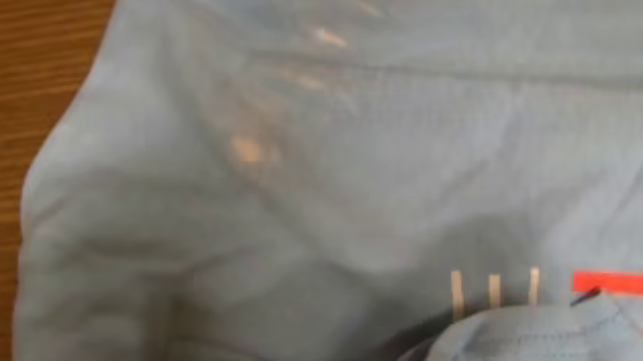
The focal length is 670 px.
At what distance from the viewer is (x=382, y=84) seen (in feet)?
0.744

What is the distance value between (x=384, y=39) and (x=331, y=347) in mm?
106

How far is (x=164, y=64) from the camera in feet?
0.747

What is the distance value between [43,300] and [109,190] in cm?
4.4

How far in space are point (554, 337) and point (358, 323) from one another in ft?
0.218

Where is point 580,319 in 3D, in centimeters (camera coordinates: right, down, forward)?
(8.8, 4.7, 22.4)

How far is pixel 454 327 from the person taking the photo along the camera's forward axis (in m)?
0.225

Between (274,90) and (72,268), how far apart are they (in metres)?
0.092

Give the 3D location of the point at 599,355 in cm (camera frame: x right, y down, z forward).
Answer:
(9.4, 5.9, 22.4)

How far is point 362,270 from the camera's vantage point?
22.5cm

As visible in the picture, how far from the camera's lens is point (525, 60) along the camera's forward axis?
0.742 ft

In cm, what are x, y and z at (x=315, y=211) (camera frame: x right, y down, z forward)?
(-0.2, 1.0, 22.6)

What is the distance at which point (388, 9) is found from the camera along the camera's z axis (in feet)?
0.745

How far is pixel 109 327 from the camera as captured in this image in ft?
0.742

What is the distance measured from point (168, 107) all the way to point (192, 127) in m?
0.011

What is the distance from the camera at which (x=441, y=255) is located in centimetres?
22.5

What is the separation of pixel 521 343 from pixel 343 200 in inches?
3.03

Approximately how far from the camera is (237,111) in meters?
0.227
